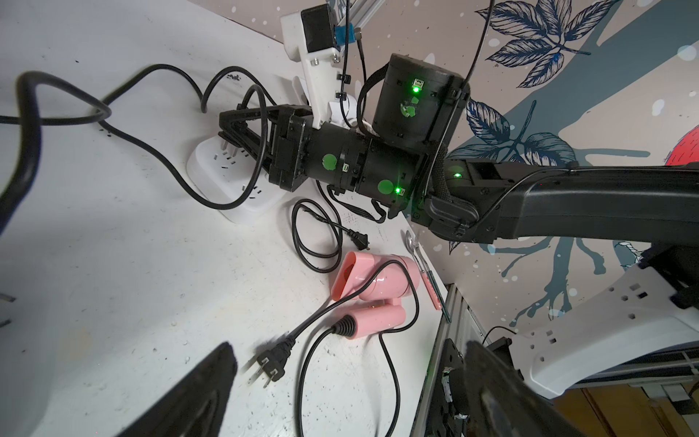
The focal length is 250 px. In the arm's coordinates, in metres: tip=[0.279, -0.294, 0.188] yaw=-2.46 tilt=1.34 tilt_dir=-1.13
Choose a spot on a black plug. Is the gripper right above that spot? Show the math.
Black plug: at (273, 358)
Going straight down, the gripper lands at: (183, 408)
Error right in the image ≈ 0.058 m
Error up in the image ≈ 0.039 m
Image right, in the arm's axes = (cos(yaw), sin(yaw)) = (cos(-2.46), sin(-2.46)) = (-0.777, -0.630)
Image up, in the arm's axes = (-sin(yaw), cos(yaw)) = (0.630, -0.777)
Move = error right · image right + error up · image up = 0.058 · (-0.777, -0.630) + 0.039 · (0.630, -0.777) = (-0.020, -0.067) m
New position = tip + move = (0.279, -0.294) + (-0.020, -0.067) = (0.259, -0.361) m
Distance to move = √((-0.020)² + (-0.067)²) = 0.070 m
Lined up (within 0.02 m)? 0.070 ≥ 0.02, so no
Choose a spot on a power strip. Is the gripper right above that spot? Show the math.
Power strip: at (219, 164)
Going straight down, the gripper lands at: (183, 408)
Error right in the image ≈ -0.061 m (as if seen from straight overhead; perspective puts the point's pixel right of the landing spot)
Error up in the image ≈ 0.192 m
Image right, in the arm's axes = (cos(yaw), sin(yaw)) = (cos(-2.46), sin(-2.46)) = (-0.777, -0.630)
Image up, in the arm's axes = (-sin(yaw), cos(yaw)) = (0.630, -0.777)
Move = error right · image right + error up · image up = -0.061 · (-0.777, -0.630) + 0.192 · (0.630, -0.777) = (0.168, -0.111) m
New position = tip + move = (0.279, -0.294) + (0.168, -0.111) = (0.447, -0.405) m
Distance to move = √(0.168² + (-0.111)²) = 0.201 m
Lined up (within 0.02 m)? 0.201 ≥ 0.02, so no
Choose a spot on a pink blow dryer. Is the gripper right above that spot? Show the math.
Pink blow dryer: at (379, 317)
Going straight down, the gripper lands at: (183, 408)
Error right in the image ≈ 0.205 m
Error up in the image ≈ 0.113 m
Image right, in the arm's axes = (cos(yaw), sin(yaw)) = (cos(-2.46), sin(-2.46)) = (-0.777, -0.630)
Image up, in the arm's axes = (-sin(yaw), cos(yaw)) = (0.630, -0.777)
Move = error right · image right + error up · image up = 0.205 · (-0.777, -0.630) + 0.113 · (0.630, -0.777) = (-0.088, -0.217) m
New position = tip + move = (0.279, -0.294) + (-0.088, -0.217) = (0.191, -0.511) m
Distance to move = √((-0.088)² + (-0.217)²) = 0.234 m
Lined up (within 0.02 m)? 0.234 ≥ 0.02, so no
